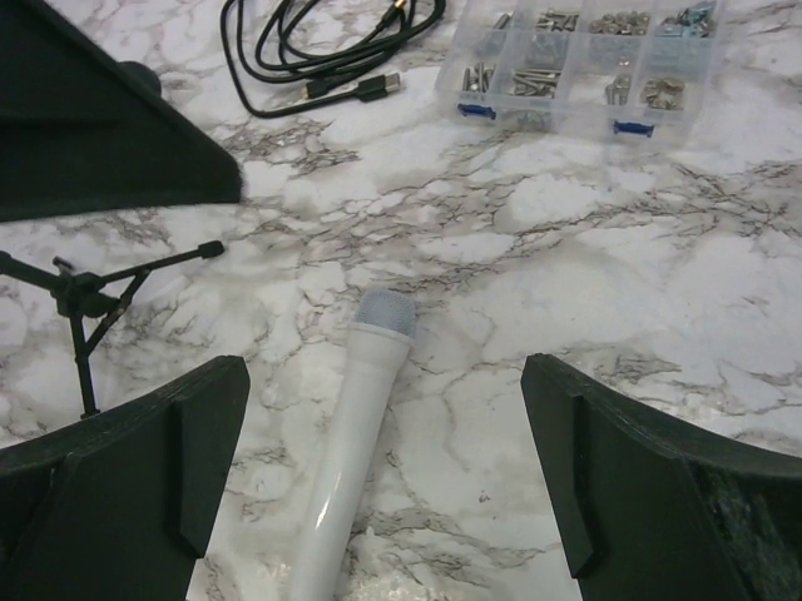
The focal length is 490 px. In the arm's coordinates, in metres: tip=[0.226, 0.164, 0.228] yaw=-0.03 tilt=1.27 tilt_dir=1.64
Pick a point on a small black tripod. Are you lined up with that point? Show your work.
Small black tripod: at (77, 293)
Where the gripper would land if it went straight down: (484, 441)
Error right in the image ≈ -0.319 m
Error up in the image ≈ 0.122 m
Image right, in the arm's axes = (cos(yaw), sin(yaw)) = (cos(-0.03), sin(-0.03)) = (1.000, -0.030)
Image up, in the arm's axes = (-sin(yaw), cos(yaw)) = (0.030, 1.000)
Move = error right × image right + error up × image up = -0.319 × (1.000, -0.030) + 0.122 × (0.030, 1.000) = (-0.315, 0.132) m
Target = tip + move = (0.226, 0.164) + (-0.315, 0.132) = (-0.089, 0.296) m
Distance to move = √((-0.315)² + 0.132²) = 0.342 m
Lined up (within 0.02 m)? 0.342 ≥ 0.02, so no
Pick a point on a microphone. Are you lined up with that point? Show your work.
Microphone: at (382, 328)
Where the gripper would land if it went straight down: (484, 441)
Error right in the image ≈ -0.058 m
Error up in the image ≈ 0.072 m
Image right, in the arm's axes = (cos(yaw), sin(yaw)) = (cos(-0.03), sin(-0.03)) = (1.000, -0.030)
Image up, in the arm's axes = (-sin(yaw), cos(yaw)) = (0.030, 1.000)
Move = error right × image right + error up × image up = -0.058 × (1.000, -0.030) + 0.072 × (0.030, 1.000) = (-0.056, 0.074) m
Target = tip + move = (0.226, 0.164) + (-0.056, 0.074) = (0.170, 0.238) m
Distance to move = √((-0.056)² + 0.074²) = 0.093 m
Lined up (within 0.02 m)? 0.093 ≥ 0.02, so no
